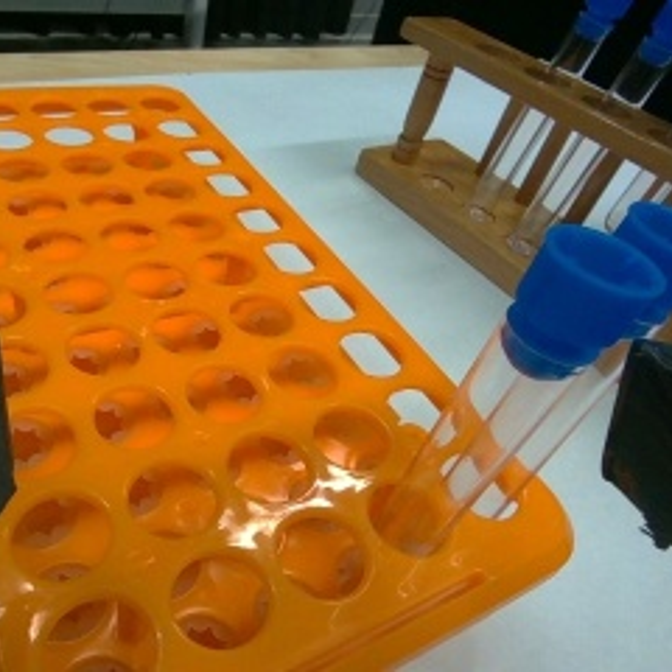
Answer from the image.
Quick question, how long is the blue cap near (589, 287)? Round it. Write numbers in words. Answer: Two centimetres.
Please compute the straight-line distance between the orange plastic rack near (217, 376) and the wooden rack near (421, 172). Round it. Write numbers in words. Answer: Twenty-three centimetres.
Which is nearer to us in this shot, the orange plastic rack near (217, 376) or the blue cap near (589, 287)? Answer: The blue cap.
